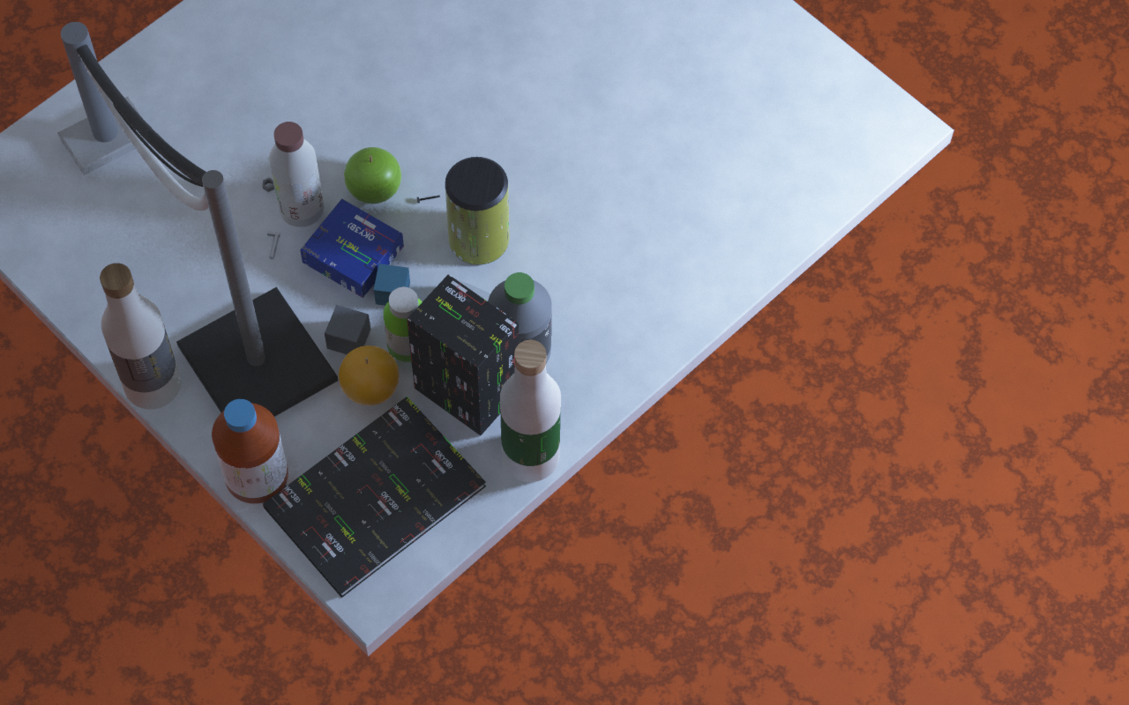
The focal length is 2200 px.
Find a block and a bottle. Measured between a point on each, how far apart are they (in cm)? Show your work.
Block: at (347, 330), depth ≈ 231.1 cm
Bottle: at (250, 451), depth ≈ 216.3 cm
Offset in the image plane ≈ 14.5 cm
Depth offset = 231.1 − 216.3 = 14.8 cm
Total distance = √(offset in the image plane² + depth offset²) = √(14.5² + 14.8²) = 20.7 cm
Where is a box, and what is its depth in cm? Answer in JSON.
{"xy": [462, 352], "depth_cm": 216.5}
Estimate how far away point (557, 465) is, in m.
2.28
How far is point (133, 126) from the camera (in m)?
2.21
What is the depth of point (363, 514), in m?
2.24
